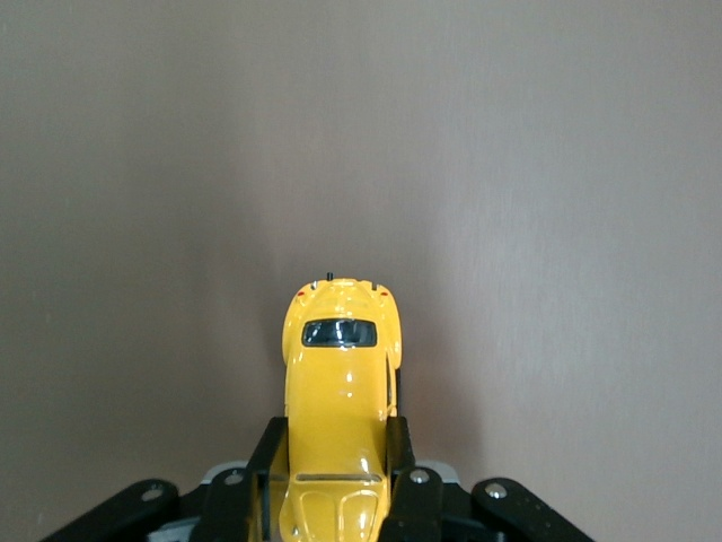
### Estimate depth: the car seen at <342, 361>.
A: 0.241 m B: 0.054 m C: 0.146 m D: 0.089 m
C

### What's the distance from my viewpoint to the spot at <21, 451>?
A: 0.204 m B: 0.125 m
A

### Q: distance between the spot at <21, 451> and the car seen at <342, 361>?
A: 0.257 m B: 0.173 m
B

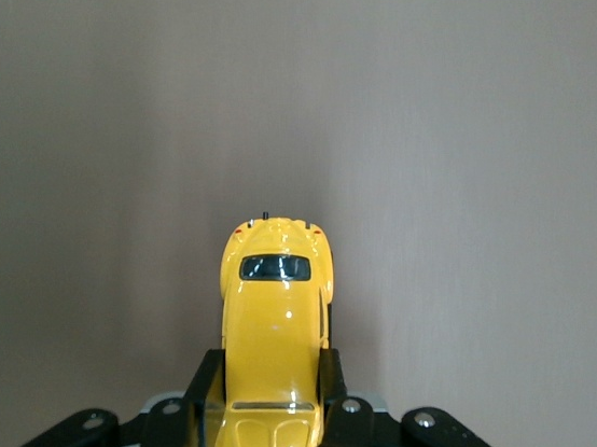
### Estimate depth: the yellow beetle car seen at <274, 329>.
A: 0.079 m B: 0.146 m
B

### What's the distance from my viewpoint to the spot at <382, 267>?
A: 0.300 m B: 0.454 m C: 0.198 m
C

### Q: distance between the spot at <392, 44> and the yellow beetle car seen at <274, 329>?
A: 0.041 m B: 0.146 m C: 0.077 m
B

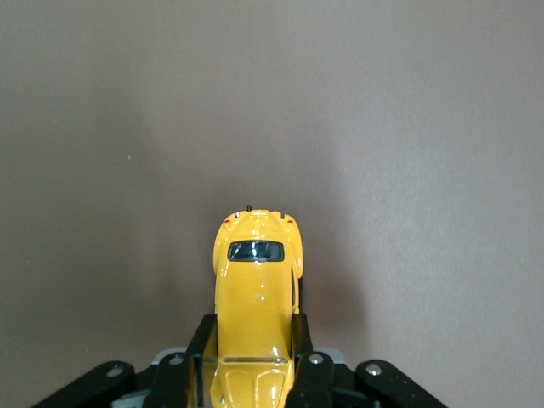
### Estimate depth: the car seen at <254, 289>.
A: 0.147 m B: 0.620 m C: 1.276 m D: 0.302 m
A

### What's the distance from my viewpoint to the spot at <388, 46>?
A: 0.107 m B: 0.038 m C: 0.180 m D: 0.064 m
C

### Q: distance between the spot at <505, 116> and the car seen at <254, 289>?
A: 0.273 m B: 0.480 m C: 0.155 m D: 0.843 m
C

